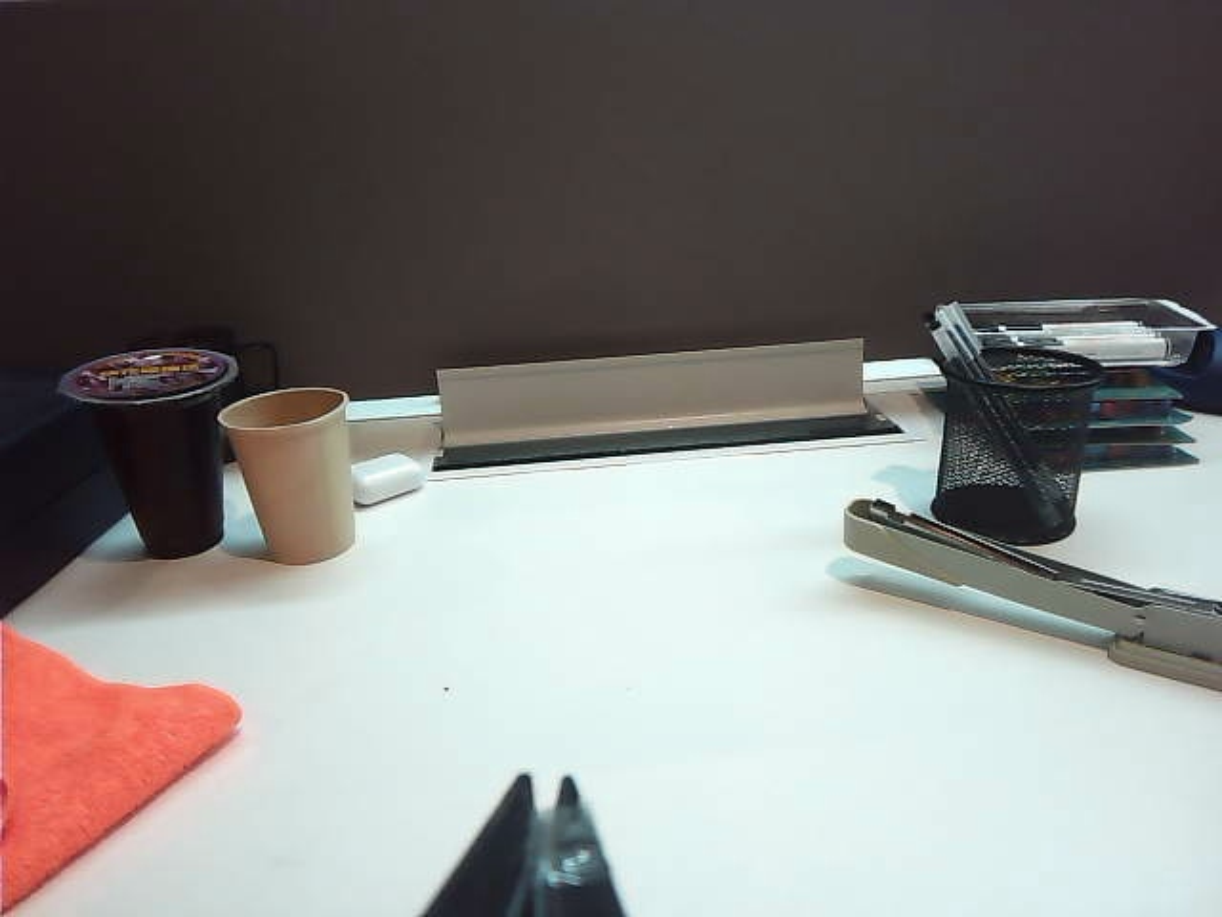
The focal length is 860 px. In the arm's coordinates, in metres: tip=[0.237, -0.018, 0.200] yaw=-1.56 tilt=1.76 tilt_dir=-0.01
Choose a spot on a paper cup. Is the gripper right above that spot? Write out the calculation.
Paper cup: pixel (291, 472)
Where the gripper would land: below the picture
Offset right in the picture ≈ -0.196 m
Offset up in the picture ≈ 0.394 m
Picture right, in the arm's axes = (cos(yaw), sin(yaw)) = (cos(-1.56), sin(-1.56)) = (0.011, -1.000)
Picture up, in the arm's axes = (-sin(yaw), cos(yaw)) = (1.000, 0.011)
Move = offset right × picture right + offset up × picture up = -0.196 × (0.011, -1.000) + 0.394 × (1.000, 0.011) = (0.392, 0.200) m
Goal = tip + move = (0.237, -0.018) + (0.392, 0.200) = (0.629, 0.182) m
Distance to move = √(0.392² + 0.200²) = 0.440 m
Lined up (within 0.02 m)? 0.440 ≥ 0.02, so no
